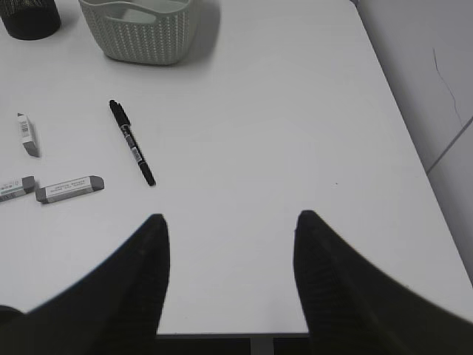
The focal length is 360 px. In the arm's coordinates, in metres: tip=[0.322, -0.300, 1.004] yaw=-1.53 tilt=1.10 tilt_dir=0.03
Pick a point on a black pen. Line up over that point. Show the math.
Black pen: at (132, 141)
Spot straight below the gripper: below the image
Gap right in the image ~ -0.106 m
Gap up in the image ~ 0.229 m
Image right, in the arm's axes = (cos(yaw), sin(yaw)) = (cos(-1.53), sin(-1.53)) = (0.041, -0.999)
Image up, in the arm's axes = (-sin(yaw), cos(yaw)) = (0.999, 0.041)
Move = gap right * image right + gap up * image up = -0.106 * (0.041, -0.999) + 0.229 * (0.999, 0.041) = (0.224, 0.115) m
New position = tip + move = (0.322, -0.300) + (0.224, 0.115) = (0.546, -0.185) m
Length of the move = sqrt(0.224**2 + 0.115**2) = 0.252 m
Lined up already (within 0.02 m)? 0.252 >= 0.02, so no
